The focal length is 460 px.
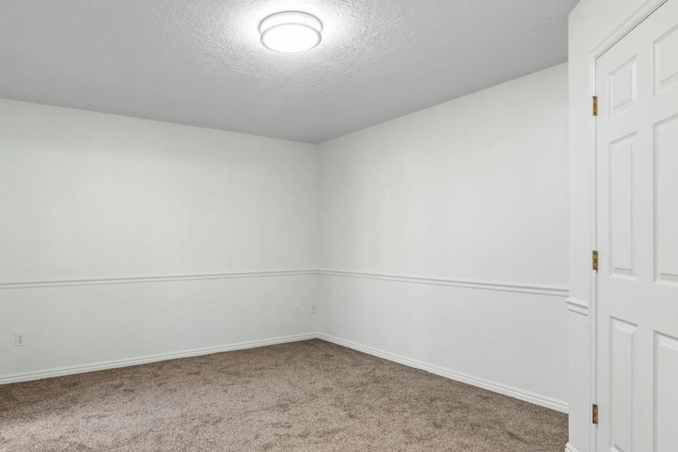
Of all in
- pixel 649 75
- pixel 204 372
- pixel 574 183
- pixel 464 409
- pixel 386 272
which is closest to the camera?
pixel 649 75

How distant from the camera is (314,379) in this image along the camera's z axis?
4060mm

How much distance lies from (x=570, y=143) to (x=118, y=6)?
2.57m

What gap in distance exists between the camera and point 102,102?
3.95m

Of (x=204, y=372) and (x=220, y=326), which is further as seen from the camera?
(x=220, y=326)

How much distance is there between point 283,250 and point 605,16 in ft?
13.2

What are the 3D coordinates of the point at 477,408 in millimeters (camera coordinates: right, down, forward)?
(1003, 1345, 3464)

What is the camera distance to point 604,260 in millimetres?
2352

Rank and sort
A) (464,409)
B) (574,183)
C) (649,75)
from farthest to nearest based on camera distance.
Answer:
(464,409), (574,183), (649,75)

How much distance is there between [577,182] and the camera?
260 centimetres

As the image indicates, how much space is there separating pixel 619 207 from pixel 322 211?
3925 millimetres

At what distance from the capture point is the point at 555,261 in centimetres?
356

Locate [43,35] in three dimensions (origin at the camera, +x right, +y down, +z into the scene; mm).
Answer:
(-1810, -1167, 2648)

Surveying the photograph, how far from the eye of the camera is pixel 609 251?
7.59 ft

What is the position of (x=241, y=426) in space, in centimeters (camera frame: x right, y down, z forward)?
(-66, 134, 297)

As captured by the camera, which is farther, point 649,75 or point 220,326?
point 220,326

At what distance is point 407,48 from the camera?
3.10 m

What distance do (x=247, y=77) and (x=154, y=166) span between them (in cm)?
171

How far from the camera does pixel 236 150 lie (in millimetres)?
5254

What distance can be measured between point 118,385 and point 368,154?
3.42 meters

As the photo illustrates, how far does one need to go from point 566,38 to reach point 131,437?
3.73 metres

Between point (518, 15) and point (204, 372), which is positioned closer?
point (518, 15)

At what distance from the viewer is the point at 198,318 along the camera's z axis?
4851 millimetres
